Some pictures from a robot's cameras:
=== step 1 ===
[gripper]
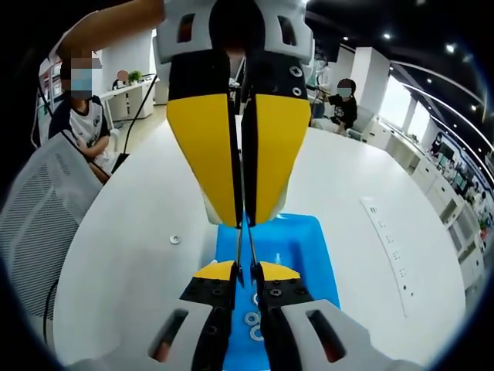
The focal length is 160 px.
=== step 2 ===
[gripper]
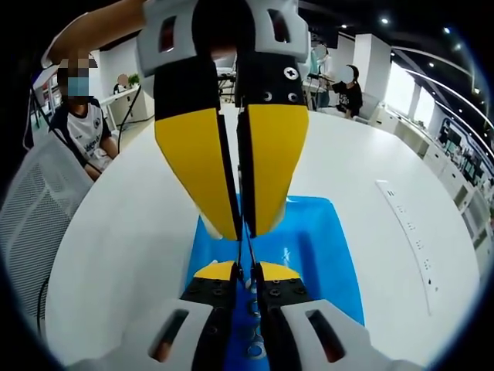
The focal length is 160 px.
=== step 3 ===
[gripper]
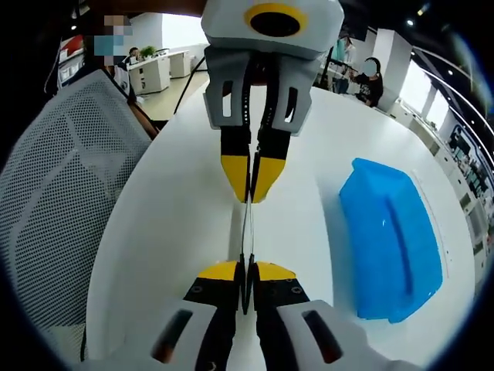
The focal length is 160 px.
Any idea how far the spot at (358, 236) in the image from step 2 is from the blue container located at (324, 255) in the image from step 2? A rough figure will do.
Somewhere around 8 centimeters.

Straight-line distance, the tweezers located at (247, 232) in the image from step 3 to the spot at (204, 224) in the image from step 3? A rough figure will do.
The distance is about 4 centimeters.

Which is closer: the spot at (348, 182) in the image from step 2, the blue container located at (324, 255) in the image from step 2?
The blue container located at (324, 255) in the image from step 2 is in front.

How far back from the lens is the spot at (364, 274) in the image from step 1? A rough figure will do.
About 18 centimeters.

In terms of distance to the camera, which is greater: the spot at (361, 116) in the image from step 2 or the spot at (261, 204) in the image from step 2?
The spot at (361, 116) in the image from step 2, it's more distant.

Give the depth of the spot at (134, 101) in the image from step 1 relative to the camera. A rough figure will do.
I'd estimate 230 centimeters.

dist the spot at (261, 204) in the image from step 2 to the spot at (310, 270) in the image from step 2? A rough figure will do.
Straight line: 13 centimeters.

